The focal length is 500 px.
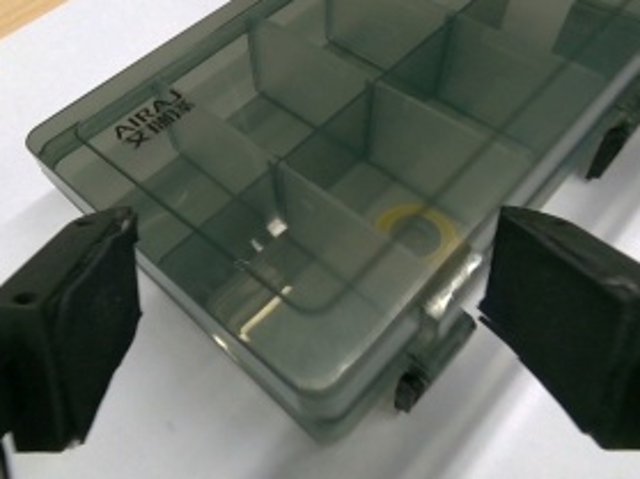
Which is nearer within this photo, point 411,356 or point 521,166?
point 411,356

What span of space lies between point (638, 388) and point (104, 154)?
0.155 m

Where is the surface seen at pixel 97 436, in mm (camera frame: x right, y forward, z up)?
(-69, 149, -61)

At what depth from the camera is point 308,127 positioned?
216mm

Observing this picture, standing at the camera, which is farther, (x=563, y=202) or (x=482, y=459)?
(x=563, y=202)

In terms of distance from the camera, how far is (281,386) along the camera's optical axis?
0.384 ft

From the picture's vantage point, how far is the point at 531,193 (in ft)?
0.485

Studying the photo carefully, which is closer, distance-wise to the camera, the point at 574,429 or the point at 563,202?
the point at 574,429

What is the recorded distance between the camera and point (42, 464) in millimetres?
145

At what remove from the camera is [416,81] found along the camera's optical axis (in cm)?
19.9

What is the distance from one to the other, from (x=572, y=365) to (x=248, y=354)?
0.068 meters

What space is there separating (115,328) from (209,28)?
142 mm

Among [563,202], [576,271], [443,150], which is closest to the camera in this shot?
[576,271]

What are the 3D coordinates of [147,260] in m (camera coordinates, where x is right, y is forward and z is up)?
(-0.050, 0.142, -0.006)

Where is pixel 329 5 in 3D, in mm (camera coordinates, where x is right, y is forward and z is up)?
(4, 230, 108)

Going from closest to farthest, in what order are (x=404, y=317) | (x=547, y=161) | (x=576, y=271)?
1. (x=576, y=271)
2. (x=404, y=317)
3. (x=547, y=161)

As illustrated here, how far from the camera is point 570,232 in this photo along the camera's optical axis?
9.4 cm

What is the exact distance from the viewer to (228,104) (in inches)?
8.74

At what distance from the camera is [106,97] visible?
0.555ft

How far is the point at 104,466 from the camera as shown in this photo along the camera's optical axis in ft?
0.475

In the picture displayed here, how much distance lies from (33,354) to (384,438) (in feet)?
0.365

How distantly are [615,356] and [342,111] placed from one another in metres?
0.115

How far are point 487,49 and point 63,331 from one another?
17.9 centimetres
